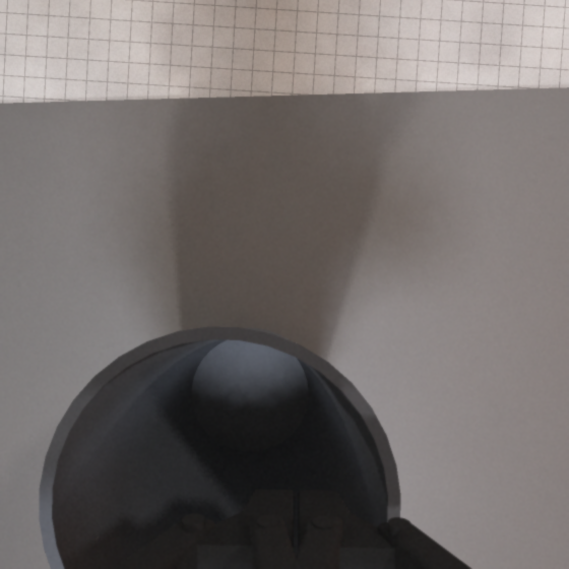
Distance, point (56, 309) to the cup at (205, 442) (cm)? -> Close to 9.1 cm.
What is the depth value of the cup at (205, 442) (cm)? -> 21.0 cm from the camera.
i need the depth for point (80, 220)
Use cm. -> 21.9 cm or so.
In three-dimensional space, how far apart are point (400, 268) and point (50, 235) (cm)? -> 16.1 cm
